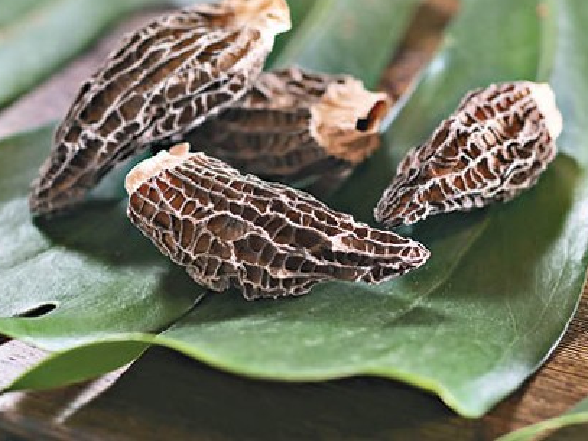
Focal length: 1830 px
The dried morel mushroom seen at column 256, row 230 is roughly 0.02 m across.
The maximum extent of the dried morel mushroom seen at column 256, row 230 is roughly 0.05 m.
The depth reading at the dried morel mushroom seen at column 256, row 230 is 0.31 m.
